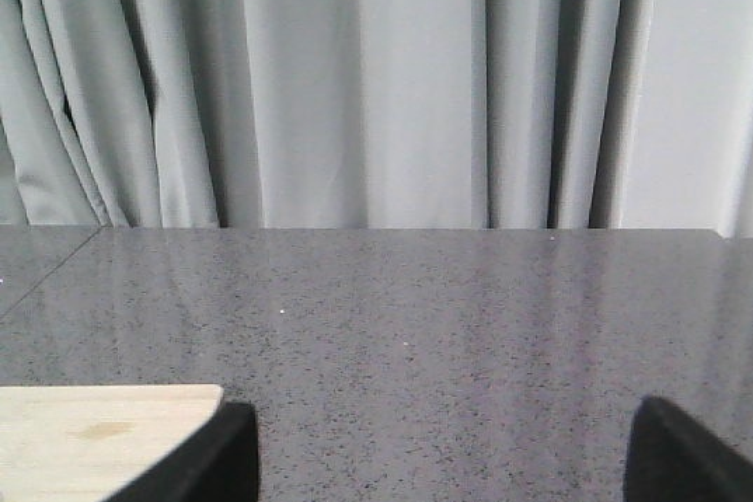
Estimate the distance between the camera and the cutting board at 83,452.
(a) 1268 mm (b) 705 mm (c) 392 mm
(c) 392 mm
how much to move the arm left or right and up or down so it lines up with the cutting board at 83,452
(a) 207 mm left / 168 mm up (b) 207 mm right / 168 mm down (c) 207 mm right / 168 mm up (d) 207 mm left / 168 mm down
(d) 207 mm left / 168 mm down
